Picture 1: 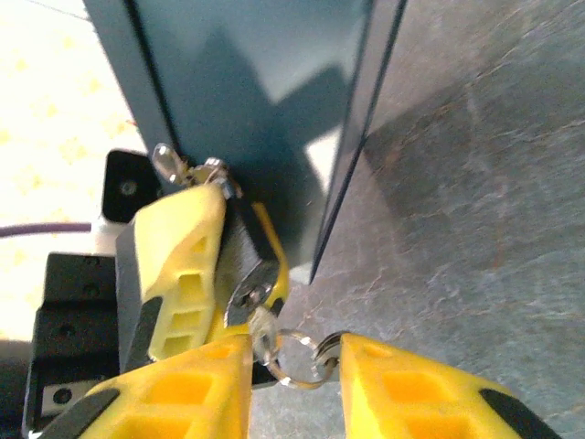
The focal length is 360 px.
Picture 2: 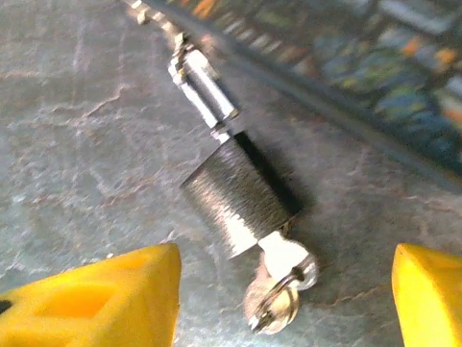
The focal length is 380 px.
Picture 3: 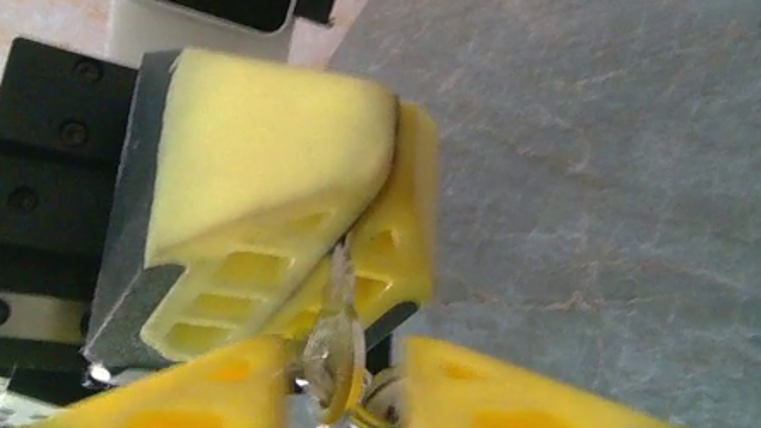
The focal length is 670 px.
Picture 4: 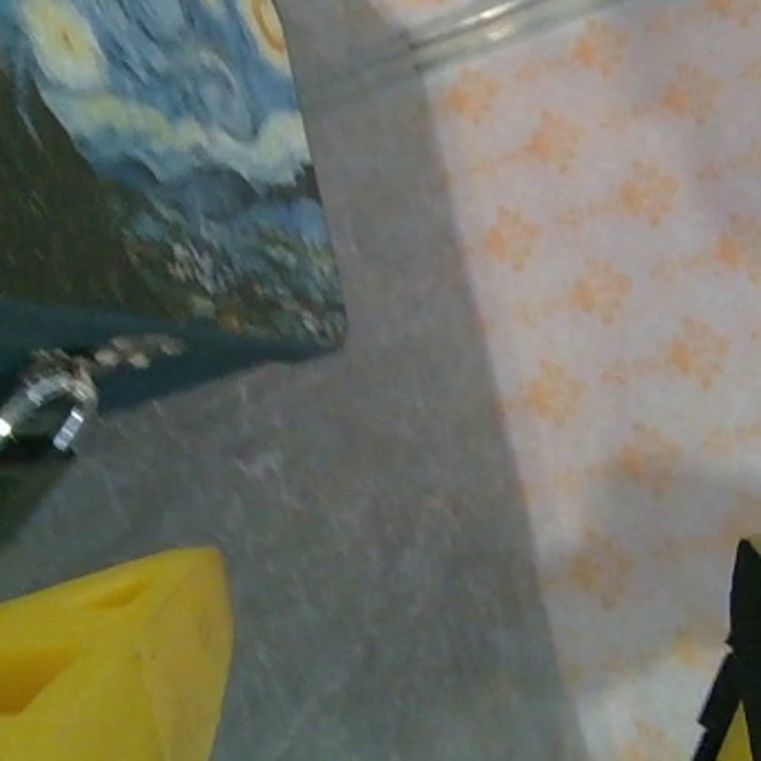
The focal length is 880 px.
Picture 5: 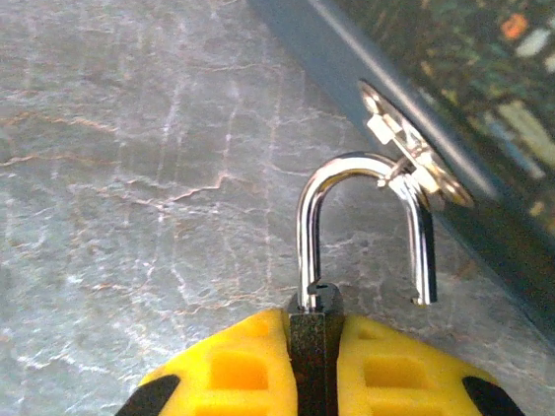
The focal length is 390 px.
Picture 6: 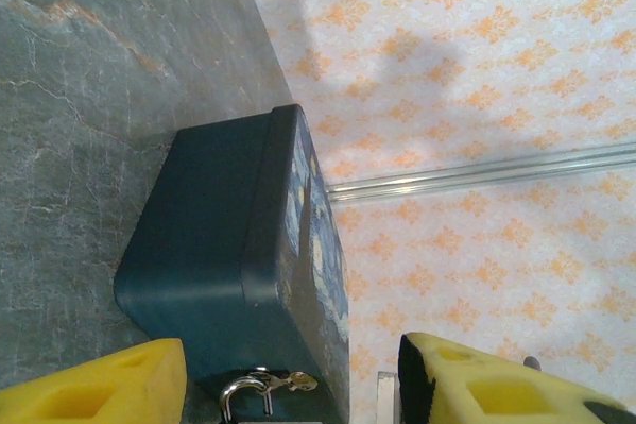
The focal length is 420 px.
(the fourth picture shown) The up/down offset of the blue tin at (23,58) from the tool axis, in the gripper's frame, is 35mm up.
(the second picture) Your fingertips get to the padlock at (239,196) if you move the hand 14mm to the left, 4mm up and 21mm forward.
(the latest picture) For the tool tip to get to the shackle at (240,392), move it 29mm to the left, 115mm down and 84mm forward.
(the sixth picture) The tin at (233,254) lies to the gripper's left.
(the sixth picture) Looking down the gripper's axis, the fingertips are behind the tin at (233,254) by 69mm.
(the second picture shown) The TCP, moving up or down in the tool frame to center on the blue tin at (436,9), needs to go 64mm up.
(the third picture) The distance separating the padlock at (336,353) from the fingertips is 3mm.
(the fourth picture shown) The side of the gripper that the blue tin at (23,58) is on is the left.
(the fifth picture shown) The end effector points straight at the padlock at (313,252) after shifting 1mm to the left and 27mm up.
